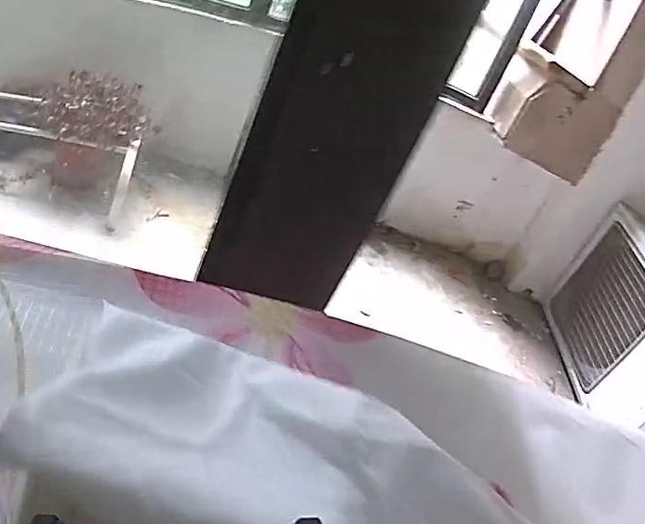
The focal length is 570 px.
Tell me: the spot at [562, 98] or the spot at [451, 191], which is nearer the camera?
The spot at [562, 98].

Is the spot at [41, 260] less than 1.4 ft away from where the picture was taken? Return a boolean.
True

If I'm looking through this camera, how far away is the spot at [508, 110] in feet? Roughly is fine.
Approx. 5 ft.

How far away does the spot at [510, 338] sit from the point where this was shot in feet? Roughly is fine.
Approx. 6 ft.

